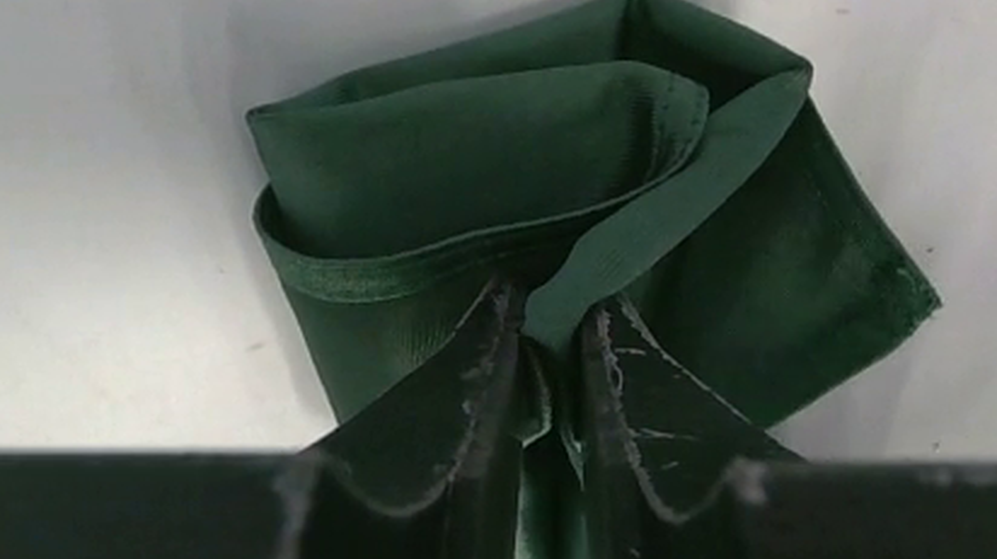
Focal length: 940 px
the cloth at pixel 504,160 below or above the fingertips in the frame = above
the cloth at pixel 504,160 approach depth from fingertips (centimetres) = 1.2
